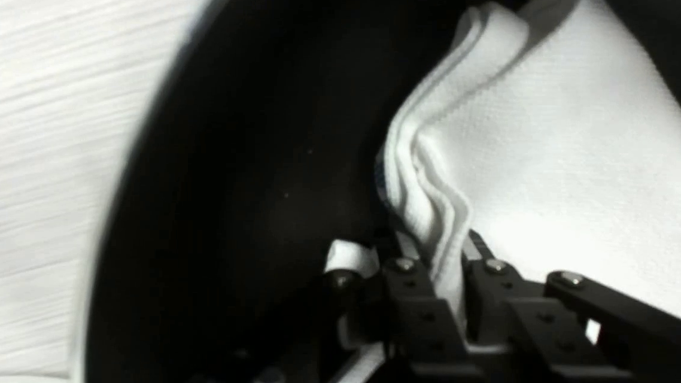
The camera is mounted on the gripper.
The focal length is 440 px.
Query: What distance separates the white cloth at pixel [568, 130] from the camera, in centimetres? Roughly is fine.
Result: About 17 centimetres.
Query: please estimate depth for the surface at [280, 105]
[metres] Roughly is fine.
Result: About 0.16 metres.
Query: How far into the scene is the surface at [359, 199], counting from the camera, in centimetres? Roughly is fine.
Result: 18 centimetres from the camera.
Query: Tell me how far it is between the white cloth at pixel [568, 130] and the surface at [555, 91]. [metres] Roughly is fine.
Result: Estimated: 0.02 metres.
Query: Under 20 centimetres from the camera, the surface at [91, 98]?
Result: Yes
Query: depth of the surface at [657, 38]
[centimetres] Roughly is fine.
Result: About 16 centimetres from the camera.
